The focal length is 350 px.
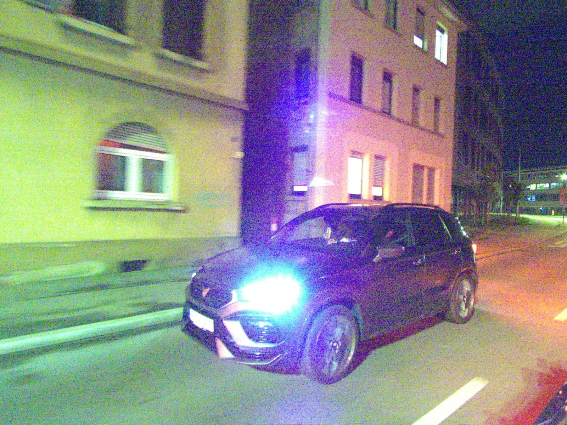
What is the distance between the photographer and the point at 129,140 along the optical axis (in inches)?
287

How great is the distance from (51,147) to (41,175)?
1.65 ft

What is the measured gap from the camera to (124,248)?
7.06 m

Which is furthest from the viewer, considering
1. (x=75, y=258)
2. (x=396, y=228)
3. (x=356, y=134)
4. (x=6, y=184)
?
(x=356, y=134)

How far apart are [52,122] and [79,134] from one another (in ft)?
1.42

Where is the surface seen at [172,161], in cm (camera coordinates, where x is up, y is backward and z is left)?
(109, -788, 246)

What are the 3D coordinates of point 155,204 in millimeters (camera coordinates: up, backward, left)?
(160, -7376, 2653)

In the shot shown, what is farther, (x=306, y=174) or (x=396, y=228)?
(x=306, y=174)

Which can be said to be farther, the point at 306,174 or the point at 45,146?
the point at 306,174

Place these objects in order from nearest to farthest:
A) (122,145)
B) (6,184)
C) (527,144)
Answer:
(6,184)
(122,145)
(527,144)

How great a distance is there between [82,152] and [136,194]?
130 cm

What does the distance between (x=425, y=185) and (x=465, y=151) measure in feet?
62.0

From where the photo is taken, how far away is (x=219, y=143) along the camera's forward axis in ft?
27.5

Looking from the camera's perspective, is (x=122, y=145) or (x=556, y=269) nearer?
(x=122, y=145)

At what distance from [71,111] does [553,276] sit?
1070cm

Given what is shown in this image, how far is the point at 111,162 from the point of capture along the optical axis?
743 centimetres

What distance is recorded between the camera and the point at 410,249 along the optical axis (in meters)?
3.97

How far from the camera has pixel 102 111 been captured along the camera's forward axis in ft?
22.1

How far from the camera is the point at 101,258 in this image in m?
6.77

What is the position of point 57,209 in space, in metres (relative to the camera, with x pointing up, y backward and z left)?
(0.05, -6.36, 4.00)

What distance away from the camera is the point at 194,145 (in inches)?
314

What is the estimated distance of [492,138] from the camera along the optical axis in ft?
125

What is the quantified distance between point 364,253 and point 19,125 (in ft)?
19.4
